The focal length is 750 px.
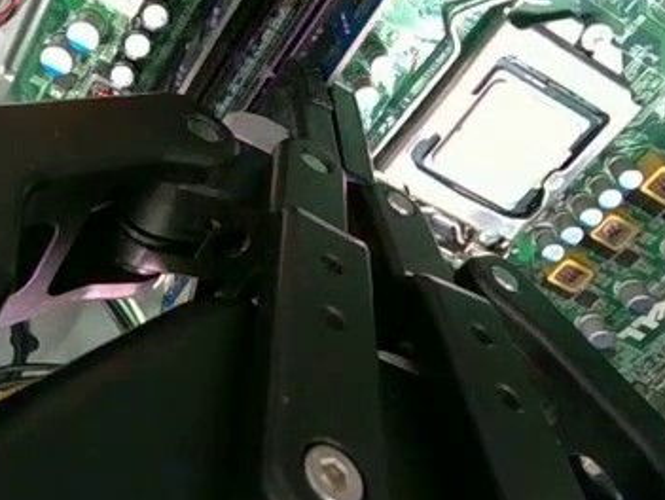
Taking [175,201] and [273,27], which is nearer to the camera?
[175,201]

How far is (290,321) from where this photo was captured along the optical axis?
0.083 meters

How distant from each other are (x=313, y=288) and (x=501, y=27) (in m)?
0.116

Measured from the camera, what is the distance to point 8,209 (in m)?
0.079

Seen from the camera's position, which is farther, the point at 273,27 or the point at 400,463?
the point at 273,27

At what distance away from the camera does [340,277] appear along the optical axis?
0.313 ft

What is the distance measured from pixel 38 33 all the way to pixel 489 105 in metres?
0.117

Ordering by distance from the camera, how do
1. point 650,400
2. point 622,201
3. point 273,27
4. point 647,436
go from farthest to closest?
point 650,400
point 622,201
point 273,27
point 647,436

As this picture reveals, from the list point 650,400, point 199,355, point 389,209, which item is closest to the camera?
point 199,355

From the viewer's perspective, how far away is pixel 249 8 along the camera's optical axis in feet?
0.562

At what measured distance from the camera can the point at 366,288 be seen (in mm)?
97

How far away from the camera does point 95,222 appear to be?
0.363 feet

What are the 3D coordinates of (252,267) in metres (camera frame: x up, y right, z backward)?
(-0.002, -0.011, -0.100)

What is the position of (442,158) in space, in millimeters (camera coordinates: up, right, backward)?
(25, 29, -202)

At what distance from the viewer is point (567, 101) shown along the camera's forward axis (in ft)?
0.639

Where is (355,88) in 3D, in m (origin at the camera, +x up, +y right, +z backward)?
(0.042, 0.006, -0.192)

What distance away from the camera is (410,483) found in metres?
0.082

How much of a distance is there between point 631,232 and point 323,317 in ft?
0.513

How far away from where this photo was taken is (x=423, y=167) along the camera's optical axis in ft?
0.669

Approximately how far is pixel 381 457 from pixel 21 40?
161 millimetres

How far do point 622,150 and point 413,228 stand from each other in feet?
0.339

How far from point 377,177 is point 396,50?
35mm

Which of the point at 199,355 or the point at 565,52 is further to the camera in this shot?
the point at 565,52
